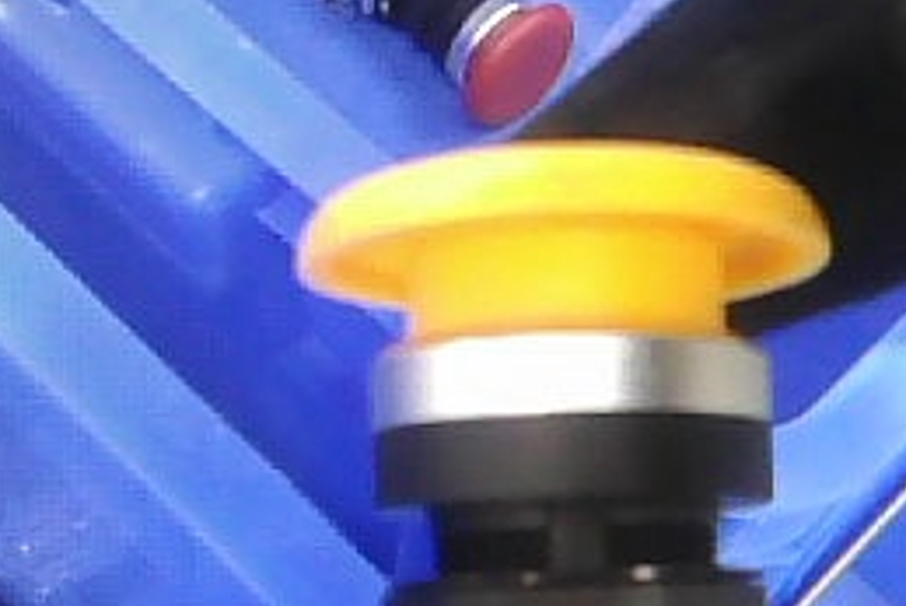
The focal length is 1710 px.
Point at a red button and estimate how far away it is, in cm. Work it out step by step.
Position in the image: (519, 57)
Edge pixels: (472, 110), (568, 13)
Size in pixels = sqrt((568 - 472)^2 + (110 - 13)^2) = 136 px
Physical size ≈ 3.8 cm
Depth = focal length * physical size / size in pixels = 1710 * 3.8 / 136 = 47.8 cm
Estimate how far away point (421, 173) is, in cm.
11.2
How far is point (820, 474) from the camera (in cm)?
26.2
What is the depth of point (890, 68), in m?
0.143
